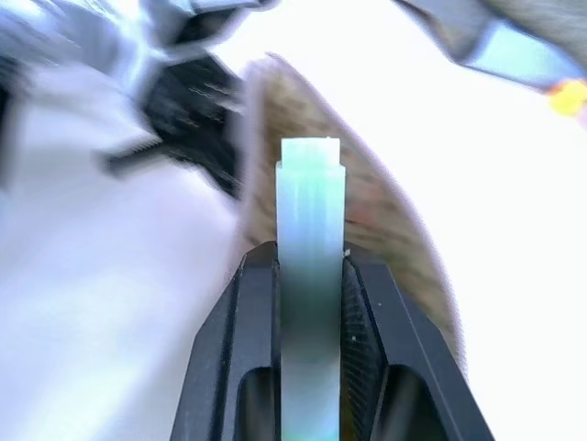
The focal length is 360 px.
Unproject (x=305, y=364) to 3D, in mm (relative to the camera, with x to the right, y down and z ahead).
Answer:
(4, 34, 86)

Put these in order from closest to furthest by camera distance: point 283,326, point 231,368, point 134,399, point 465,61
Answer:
point 231,368, point 283,326, point 134,399, point 465,61

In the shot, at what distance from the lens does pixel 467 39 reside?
0.50 m

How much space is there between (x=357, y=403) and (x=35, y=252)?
21.7 centimetres

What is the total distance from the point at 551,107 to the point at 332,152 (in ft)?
1.67

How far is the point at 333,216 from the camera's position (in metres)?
0.08

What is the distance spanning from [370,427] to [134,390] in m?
0.16

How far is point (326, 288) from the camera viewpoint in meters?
0.09

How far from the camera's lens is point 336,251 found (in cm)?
8.5

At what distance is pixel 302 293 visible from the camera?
3.33 inches

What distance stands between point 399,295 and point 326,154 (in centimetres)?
3.6

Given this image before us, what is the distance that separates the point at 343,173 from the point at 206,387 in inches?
2.15

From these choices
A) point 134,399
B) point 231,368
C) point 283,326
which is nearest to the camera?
point 231,368

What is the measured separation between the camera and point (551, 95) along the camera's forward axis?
47.3 centimetres

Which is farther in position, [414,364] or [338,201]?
[338,201]

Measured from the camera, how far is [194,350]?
0.209 ft

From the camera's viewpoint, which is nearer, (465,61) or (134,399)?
(134,399)

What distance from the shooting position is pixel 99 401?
181mm

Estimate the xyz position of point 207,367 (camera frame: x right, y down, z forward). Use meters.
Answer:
(-0.014, 0.025, 0.061)

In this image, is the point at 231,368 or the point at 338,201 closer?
the point at 231,368

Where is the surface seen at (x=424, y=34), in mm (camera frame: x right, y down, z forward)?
(193, -264, 506)

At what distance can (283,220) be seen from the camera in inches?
3.35

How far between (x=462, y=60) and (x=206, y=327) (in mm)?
537
